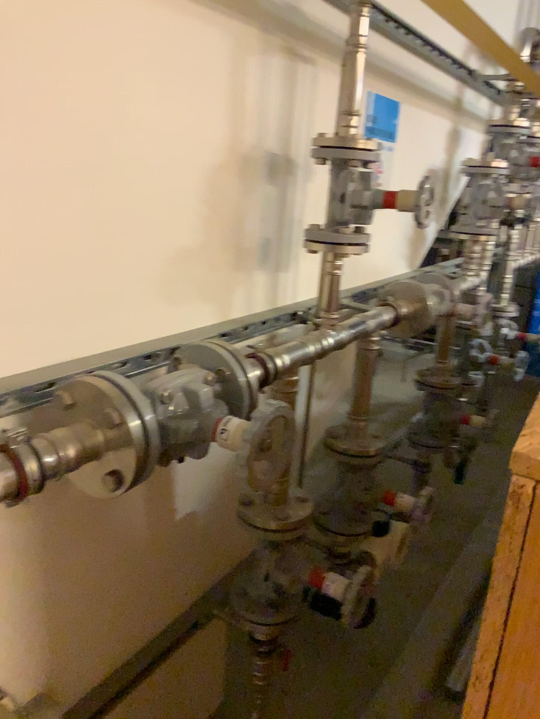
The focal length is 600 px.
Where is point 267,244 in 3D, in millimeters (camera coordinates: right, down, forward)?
(-4, -244, 1366)

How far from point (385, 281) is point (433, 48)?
0.74 meters

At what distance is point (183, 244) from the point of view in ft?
3.72

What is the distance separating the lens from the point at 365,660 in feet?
6.61

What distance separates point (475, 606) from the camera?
2242mm

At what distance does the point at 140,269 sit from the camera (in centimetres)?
105

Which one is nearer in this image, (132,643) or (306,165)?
(132,643)

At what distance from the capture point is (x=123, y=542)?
117cm

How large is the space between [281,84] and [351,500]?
1064 mm

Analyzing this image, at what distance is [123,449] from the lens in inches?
29.9

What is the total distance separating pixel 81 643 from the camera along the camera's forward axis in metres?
1.13

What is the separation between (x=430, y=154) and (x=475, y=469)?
6.39 ft

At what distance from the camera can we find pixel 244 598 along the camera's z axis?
1438 mm

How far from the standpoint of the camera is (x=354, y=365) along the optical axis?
1.83 metres

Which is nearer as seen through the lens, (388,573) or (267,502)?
(267,502)

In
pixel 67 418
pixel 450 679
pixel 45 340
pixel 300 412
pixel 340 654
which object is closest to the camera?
pixel 67 418

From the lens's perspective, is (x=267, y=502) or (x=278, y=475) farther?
(x=267, y=502)

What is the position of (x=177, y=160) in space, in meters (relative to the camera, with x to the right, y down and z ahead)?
(-0.16, -0.34, 1.07)

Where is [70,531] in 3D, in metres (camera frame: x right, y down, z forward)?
(-0.35, 0.31, 1.04)

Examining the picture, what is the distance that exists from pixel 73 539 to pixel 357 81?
101cm

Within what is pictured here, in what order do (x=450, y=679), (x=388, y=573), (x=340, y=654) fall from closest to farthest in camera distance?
(x=450, y=679)
(x=340, y=654)
(x=388, y=573)

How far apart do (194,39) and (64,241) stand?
0.44m

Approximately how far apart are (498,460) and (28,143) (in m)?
3.17
